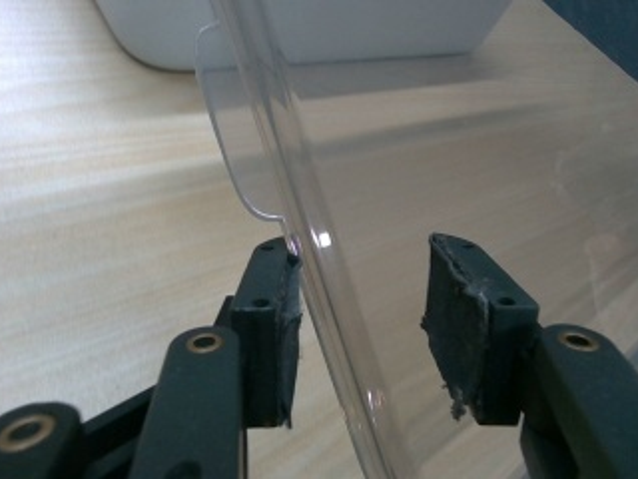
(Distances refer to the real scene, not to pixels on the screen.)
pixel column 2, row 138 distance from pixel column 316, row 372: 15.7 centimetres
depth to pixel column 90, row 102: 20.2 centimetres
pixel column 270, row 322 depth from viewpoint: 7.3 centimetres
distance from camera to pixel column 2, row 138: 17.7 centimetres
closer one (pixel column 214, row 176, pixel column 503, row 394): Pixel column 503, row 394
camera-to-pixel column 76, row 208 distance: 17.0 centimetres
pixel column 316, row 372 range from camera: 16.2 centimetres
